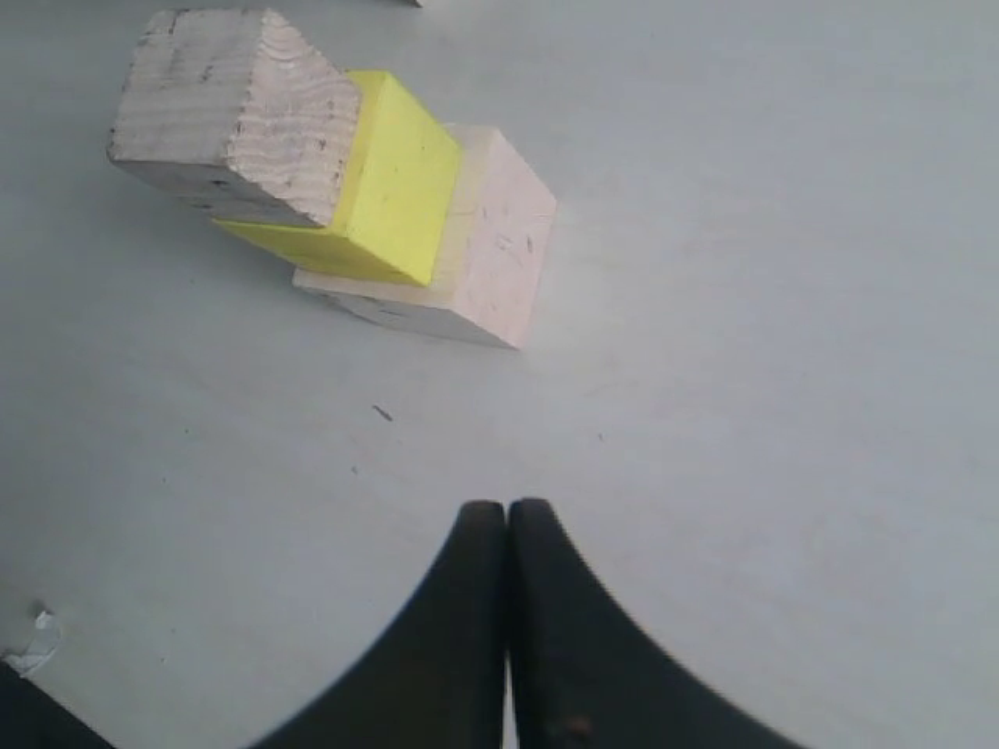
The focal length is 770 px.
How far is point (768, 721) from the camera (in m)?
0.296
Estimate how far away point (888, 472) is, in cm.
29.8
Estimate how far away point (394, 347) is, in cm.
40.0
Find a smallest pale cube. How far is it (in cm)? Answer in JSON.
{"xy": [476, 300], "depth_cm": 31.9}
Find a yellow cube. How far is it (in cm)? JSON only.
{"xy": [383, 234], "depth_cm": 27.3}
